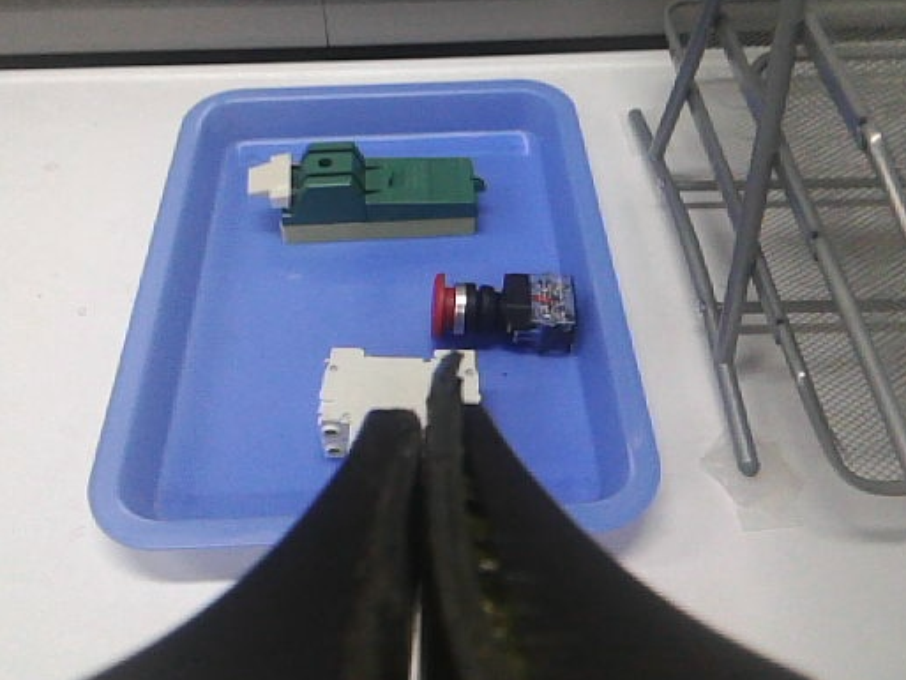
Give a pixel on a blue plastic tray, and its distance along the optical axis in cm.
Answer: (191, 304), 49.1 centimeters
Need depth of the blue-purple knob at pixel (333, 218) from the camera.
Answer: No blue-purple knob in view, so I can't say.
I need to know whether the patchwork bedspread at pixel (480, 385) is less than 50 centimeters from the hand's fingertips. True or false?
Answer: I can't answer that: there isn't a patchwork bedspread in the photo.
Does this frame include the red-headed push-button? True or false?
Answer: true
